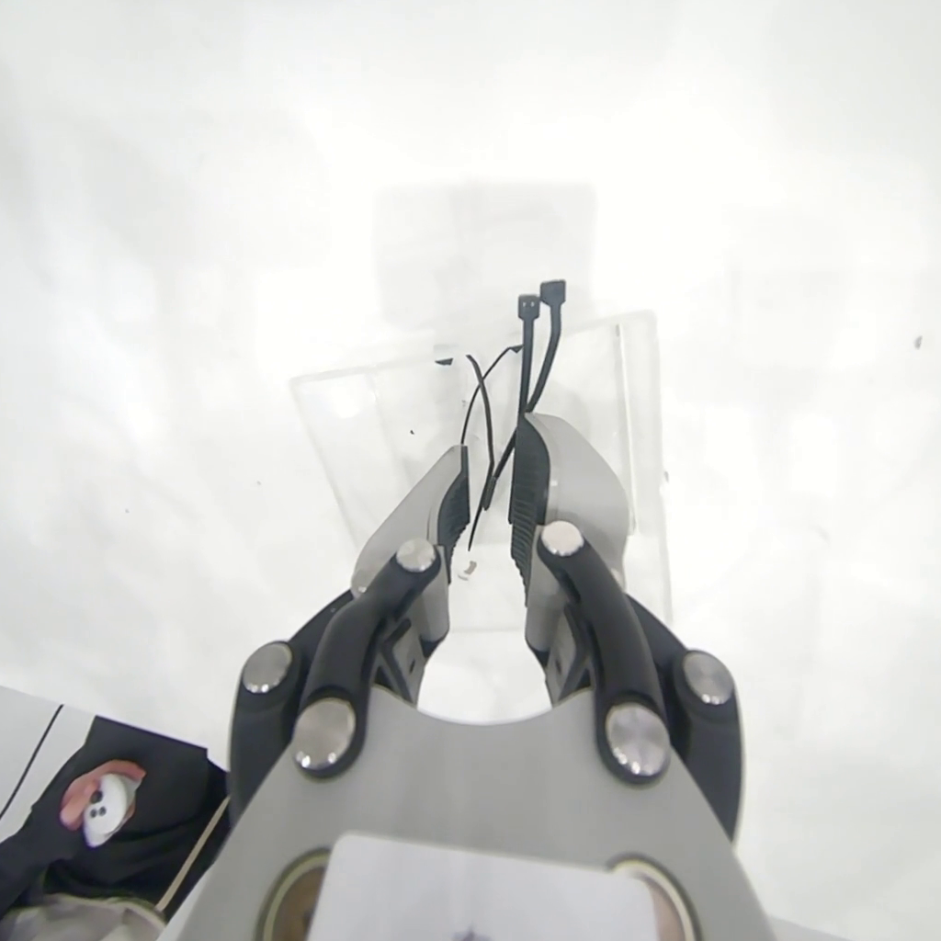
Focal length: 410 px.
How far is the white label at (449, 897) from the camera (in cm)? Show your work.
Actual size ≈ 3.4 cm
Endpoints: (320, 897), (651, 897)
Size in the image = 651 - 320 = 331 px
Depth = focal length × actual size / size in the image = 410 × 3.4 / 331 = 4.2 cm
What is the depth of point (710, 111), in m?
0.103
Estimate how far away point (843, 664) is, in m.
0.165
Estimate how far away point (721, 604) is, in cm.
16.3
